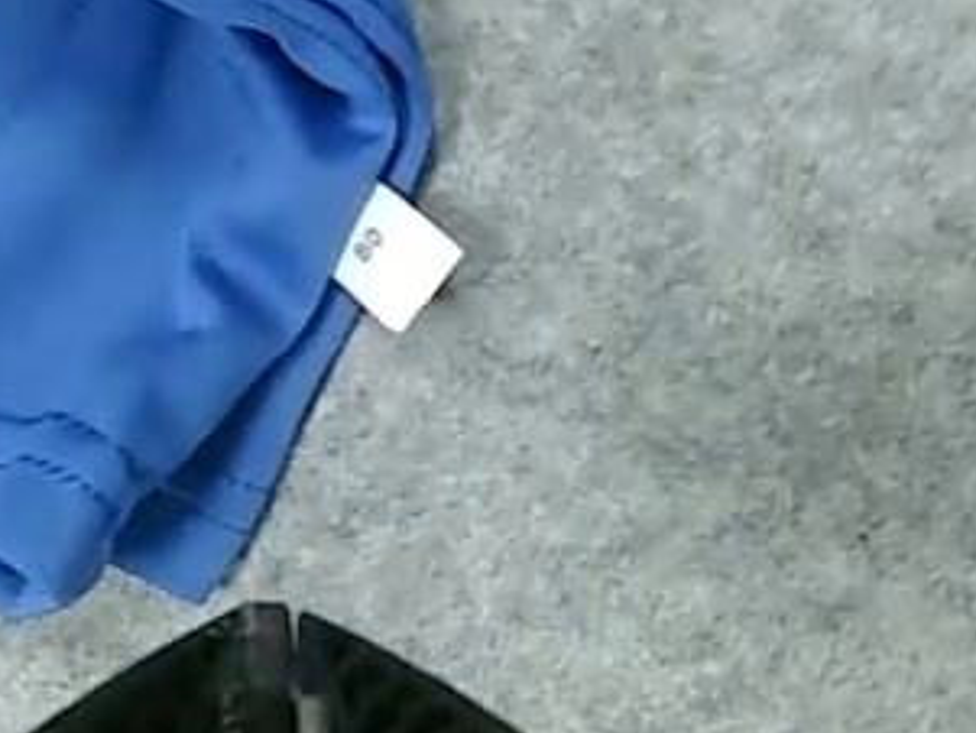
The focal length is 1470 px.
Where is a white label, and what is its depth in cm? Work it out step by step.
Location: (397, 261)
Edge pixels: (358, 300), (426, 217)
Apparent span = sqrt((426 - 358)**2 + (300 - 217)**2) = 107 px
Actual span ~ 1.4 cm
Distance from the camera = focal length * actual span / apparent span = 1470 * 1.4 / 107 = 19.2 cm
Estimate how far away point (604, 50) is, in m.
0.19
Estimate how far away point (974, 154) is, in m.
0.19
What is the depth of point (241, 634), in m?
0.13
